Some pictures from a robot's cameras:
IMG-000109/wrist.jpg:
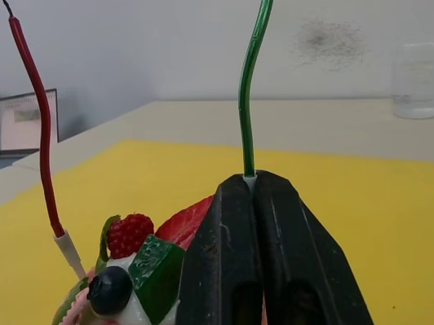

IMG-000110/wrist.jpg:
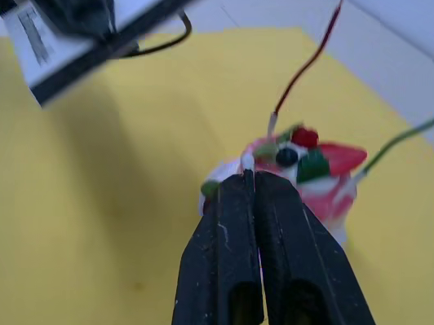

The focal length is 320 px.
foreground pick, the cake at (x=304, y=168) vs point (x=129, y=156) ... cake at (x=304, y=168)
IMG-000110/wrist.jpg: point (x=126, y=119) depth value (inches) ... 11.8
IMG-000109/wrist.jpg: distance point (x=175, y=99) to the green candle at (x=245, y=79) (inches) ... 29.8
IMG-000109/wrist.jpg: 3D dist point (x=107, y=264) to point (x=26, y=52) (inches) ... 3.2
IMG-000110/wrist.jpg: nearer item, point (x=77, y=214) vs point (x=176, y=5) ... point (x=176, y=5)
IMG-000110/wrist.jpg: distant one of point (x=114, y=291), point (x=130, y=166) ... point (x=130, y=166)
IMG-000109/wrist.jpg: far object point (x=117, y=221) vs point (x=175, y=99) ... point (x=175, y=99)
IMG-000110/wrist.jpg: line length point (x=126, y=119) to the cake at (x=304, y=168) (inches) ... 7.1
